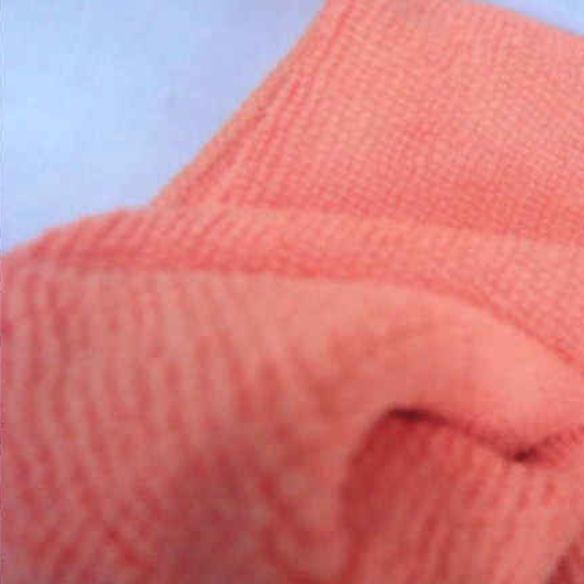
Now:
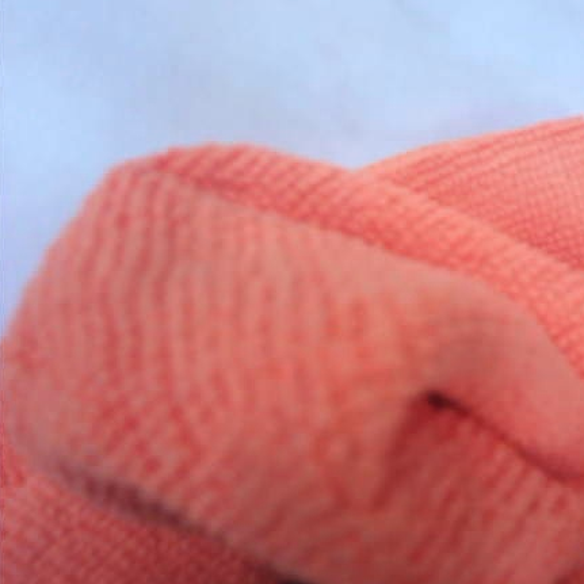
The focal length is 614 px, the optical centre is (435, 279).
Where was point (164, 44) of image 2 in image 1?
out of view
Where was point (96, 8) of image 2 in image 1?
out of view
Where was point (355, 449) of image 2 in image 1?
moved
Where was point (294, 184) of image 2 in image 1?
moved
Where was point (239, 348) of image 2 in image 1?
moved
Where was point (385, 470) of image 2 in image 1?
moved
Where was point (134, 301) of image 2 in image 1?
moved
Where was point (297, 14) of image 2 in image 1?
out of view
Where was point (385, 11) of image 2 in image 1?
out of view
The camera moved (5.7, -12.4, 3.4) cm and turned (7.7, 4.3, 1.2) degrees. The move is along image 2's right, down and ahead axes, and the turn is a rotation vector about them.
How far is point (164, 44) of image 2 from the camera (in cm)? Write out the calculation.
Same point in image 1: out of view, so can't triangulate
Depth ≈ 12.4 cm
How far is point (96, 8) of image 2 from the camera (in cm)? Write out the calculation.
Same point in image 1: out of view, so can't triangulate
Depth ≈ 12.4 cm
